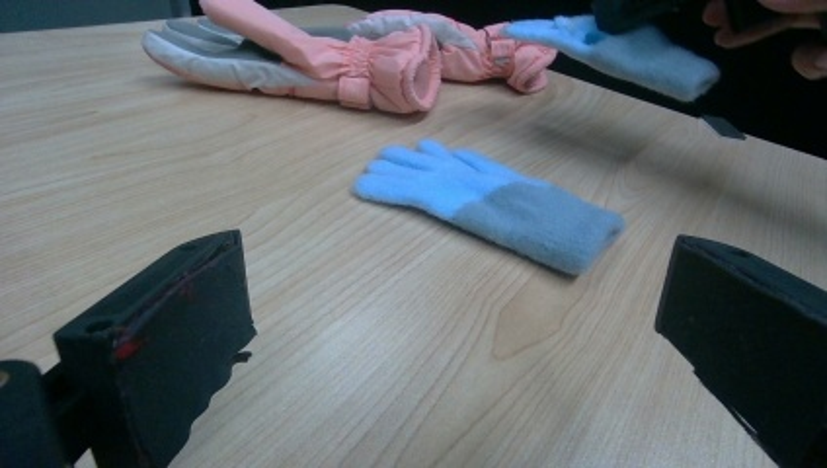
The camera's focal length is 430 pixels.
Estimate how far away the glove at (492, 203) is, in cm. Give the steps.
Real span ≈ 13.1 cm
Edge pixels: (375, 159), (607, 246)
Span in the image = √((607 − 375)² + (246 − 159)²) = 248 px
Distance from the camera = focal length × real span / span in the image = 430 × 13.1 / 248 = 22.7 cm
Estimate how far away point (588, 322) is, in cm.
17.3
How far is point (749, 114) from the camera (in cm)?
39.4
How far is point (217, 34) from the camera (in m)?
0.313
